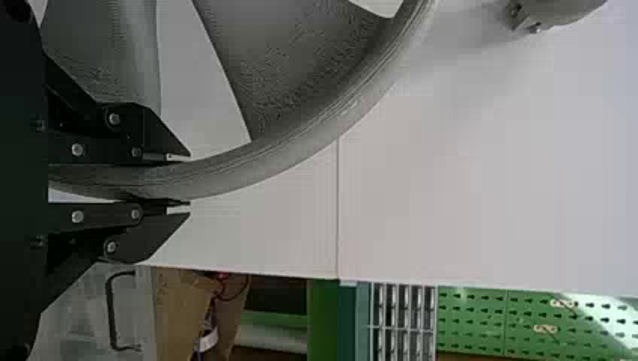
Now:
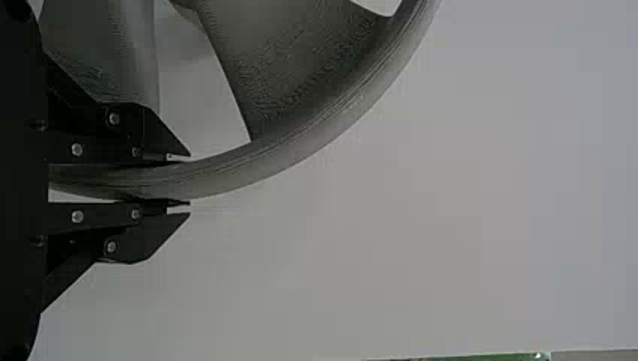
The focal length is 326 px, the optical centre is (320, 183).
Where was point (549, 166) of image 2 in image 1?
out of view
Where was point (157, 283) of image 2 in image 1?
[448, 222]
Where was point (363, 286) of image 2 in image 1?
[623, 239]
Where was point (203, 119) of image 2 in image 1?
[496, 96]
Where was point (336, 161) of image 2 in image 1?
[611, 136]
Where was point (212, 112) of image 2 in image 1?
[505, 90]
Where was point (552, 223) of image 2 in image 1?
out of view
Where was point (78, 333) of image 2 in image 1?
[386, 253]
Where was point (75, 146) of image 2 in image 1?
on the gripper
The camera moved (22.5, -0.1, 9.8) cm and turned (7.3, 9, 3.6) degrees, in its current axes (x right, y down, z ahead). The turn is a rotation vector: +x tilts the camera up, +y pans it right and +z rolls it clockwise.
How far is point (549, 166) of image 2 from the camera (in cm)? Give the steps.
In image 1: out of view, so can't triangulate
Depth ≈ 27.0 cm
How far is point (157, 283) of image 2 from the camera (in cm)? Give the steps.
In image 1: (448, 222)
Lens distortion: small
Without the rotation = (448, 222) rotated by (-7.3, -9, -3.6) degrees = (397, 256)
Parallax in x = 397 - 157 = 240 px
Pixels from centre = 397 - 320 = 77 px
Depth = (focal length × move right - pixels from centre × move ahead) / parallax = (326 × 22.5 - 77 × 9.8) / 240 = (7335 - 754.6) / 240 = 6580.4 / 240 = 27.4 cm
